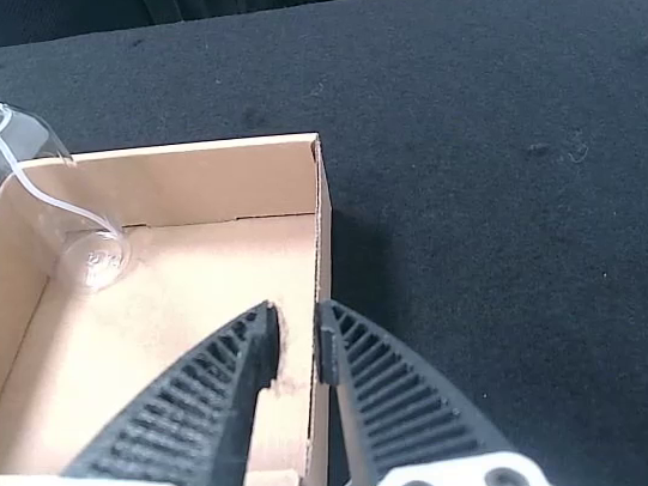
What distance is the spot at (183, 83) from the camera at in cm? 37.2
What distance is the spot at (289, 376) from the camera at in cm? 24.5
What distance is the spot at (163, 38) from the camera at in cm? 40.7
What distance is the spot at (144, 156) from the camera at in cm? 26.3
What distance is the spot at (452, 35) from the camera at in cm? 35.3
What distance is the spot at (472, 216) from the camera at in cm? 27.1
How much is the distance from the spot at (423, 242) to the spot at (289, 376) in cm? 9.1
Please tell me the depth of the spot at (423, 242) as seen from the camera. Answer in cm. 26.7
